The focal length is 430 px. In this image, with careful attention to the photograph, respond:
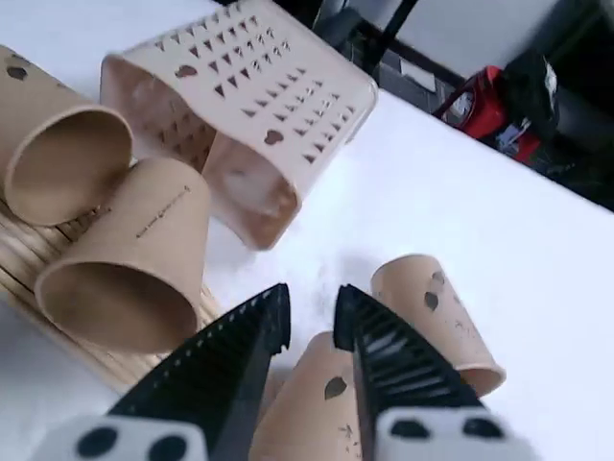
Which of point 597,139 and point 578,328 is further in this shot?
point 597,139

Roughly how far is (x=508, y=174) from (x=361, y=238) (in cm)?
23.3

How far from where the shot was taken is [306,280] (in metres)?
0.300

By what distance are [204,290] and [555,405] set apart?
0.275 metres

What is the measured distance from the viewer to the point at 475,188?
43.6 cm

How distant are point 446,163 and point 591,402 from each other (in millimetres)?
239

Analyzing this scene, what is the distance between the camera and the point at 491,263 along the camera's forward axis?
0.385m

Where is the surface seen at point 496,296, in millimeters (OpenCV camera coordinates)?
(162, 62, 365)

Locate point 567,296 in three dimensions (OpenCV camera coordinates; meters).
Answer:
(0.243, 0.068, 0.401)

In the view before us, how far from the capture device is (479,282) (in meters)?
0.366

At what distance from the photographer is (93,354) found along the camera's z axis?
222 millimetres

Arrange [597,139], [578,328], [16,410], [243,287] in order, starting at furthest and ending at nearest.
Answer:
[597,139], [578,328], [243,287], [16,410]

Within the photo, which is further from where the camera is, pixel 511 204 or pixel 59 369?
pixel 511 204

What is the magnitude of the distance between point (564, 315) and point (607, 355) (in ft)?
0.162

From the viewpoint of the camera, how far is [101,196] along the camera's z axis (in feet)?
0.847

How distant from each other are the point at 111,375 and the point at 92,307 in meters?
0.036

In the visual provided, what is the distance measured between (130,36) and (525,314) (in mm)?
403

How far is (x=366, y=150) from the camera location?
402 millimetres

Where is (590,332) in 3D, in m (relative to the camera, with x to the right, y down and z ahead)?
(0.255, 0.098, 0.387)

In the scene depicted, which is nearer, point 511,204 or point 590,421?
point 590,421

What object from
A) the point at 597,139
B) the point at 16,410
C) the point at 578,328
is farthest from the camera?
the point at 597,139

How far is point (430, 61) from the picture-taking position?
6.149 feet

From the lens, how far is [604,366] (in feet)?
1.217
